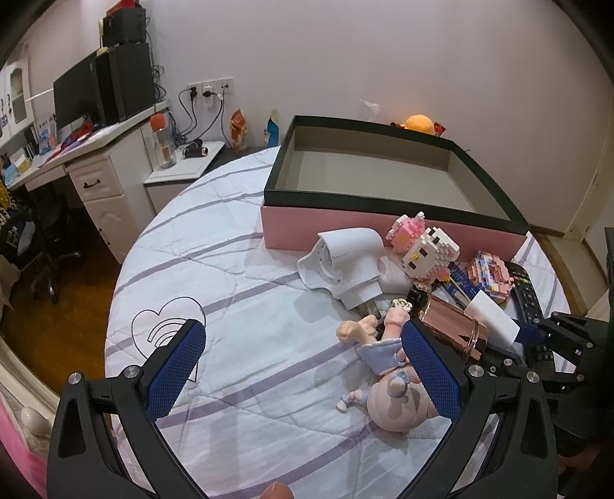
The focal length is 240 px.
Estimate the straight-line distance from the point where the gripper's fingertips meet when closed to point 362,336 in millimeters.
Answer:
37

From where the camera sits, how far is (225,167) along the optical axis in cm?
31.7

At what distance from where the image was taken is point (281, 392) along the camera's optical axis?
125 millimetres

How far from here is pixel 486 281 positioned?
0.534ft

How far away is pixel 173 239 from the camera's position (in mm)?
211

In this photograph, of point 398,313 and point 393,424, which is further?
point 398,313

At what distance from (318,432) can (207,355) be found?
0.086 metres

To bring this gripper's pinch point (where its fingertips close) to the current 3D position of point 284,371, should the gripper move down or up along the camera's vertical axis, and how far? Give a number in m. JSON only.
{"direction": "down", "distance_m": 0.040}

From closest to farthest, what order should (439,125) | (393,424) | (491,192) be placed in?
(393,424) → (491,192) → (439,125)

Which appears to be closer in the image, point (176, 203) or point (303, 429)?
point (303, 429)

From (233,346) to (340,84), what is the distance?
3.786 ft

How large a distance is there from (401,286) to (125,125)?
1057 mm

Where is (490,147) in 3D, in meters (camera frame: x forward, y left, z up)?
(1.010, -1.177, 0.652)

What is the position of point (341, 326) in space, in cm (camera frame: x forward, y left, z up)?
(12.2, -2.2, -4.0)

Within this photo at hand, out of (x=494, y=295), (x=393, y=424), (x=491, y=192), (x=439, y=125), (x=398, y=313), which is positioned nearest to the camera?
(x=393, y=424)

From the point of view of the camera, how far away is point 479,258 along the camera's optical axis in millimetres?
178

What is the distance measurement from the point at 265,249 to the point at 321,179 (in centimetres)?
13.5

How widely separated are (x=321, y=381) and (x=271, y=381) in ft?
0.101

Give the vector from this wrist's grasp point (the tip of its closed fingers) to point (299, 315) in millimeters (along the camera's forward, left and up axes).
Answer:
(33, 1, -10)

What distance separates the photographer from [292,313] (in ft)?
0.542

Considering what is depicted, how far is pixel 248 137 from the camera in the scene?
3.602 ft

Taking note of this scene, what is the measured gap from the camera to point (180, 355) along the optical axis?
3.16 inches

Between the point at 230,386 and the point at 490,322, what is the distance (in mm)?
180

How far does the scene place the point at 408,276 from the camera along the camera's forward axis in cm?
17.3

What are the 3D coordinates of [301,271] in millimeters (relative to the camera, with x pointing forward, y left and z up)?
(188, 0, -15)

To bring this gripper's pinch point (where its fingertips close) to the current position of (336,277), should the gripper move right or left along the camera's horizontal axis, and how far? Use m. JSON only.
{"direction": "right", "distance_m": 0.024}
